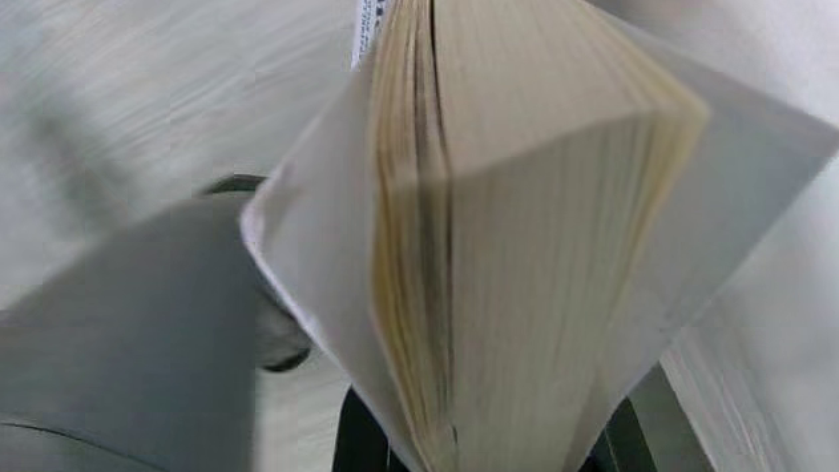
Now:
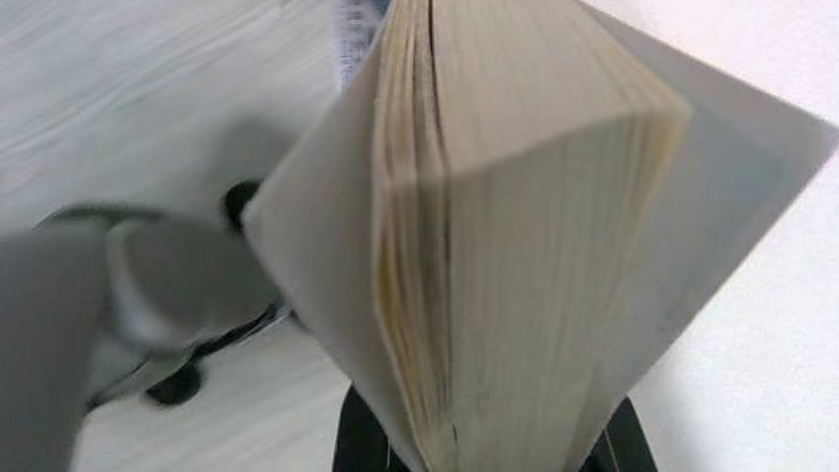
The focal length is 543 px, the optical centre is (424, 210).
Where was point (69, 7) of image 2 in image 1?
out of view
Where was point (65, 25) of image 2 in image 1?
[221, 1]
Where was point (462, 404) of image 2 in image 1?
moved
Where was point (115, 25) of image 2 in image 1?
[264, 0]
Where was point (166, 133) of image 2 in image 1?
[305, 106]
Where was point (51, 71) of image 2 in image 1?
[206, 44]
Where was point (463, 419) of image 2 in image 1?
moved
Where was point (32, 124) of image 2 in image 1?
[188, 95]
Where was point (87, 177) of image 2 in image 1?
[232, 146]
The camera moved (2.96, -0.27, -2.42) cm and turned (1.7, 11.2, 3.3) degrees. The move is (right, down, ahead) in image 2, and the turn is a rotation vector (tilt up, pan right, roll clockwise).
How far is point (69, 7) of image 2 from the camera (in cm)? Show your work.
Same point in image 1: out of view, so can't triangulate
Depth ~ 59.1 cm
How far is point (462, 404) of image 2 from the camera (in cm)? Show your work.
Same point in image 1: it moved, so can't triangulate
Depth ~ 5.9 cm
